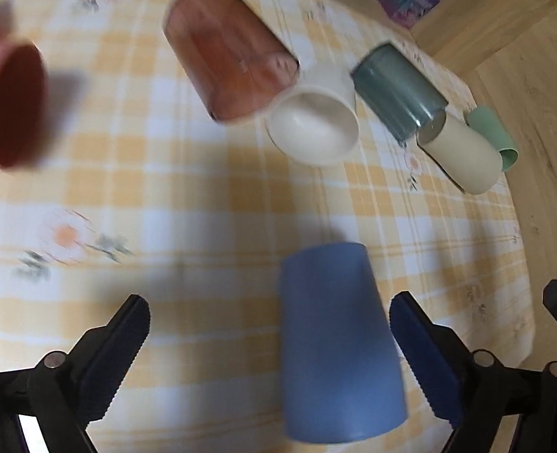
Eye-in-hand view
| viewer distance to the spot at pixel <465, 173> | 12 in |
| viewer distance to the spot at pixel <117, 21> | 8 in |
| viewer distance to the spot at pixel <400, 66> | 10 in |
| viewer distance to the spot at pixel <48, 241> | 5 in |
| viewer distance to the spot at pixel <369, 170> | 11 in |
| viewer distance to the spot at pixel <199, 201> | 7 in |
